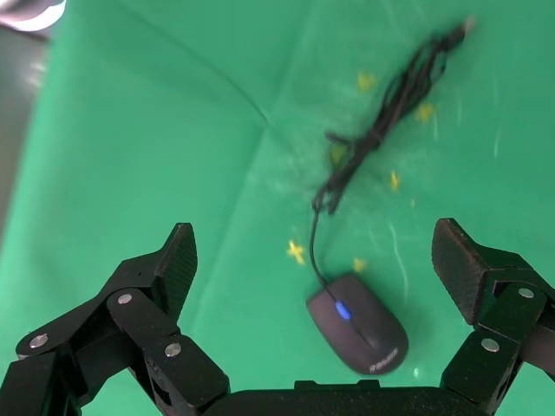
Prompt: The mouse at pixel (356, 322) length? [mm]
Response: Roughly 95mm.

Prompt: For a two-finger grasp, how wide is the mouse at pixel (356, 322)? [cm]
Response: Roughly 5.8cm.

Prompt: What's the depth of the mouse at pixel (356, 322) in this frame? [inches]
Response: Roughly 12.4in.

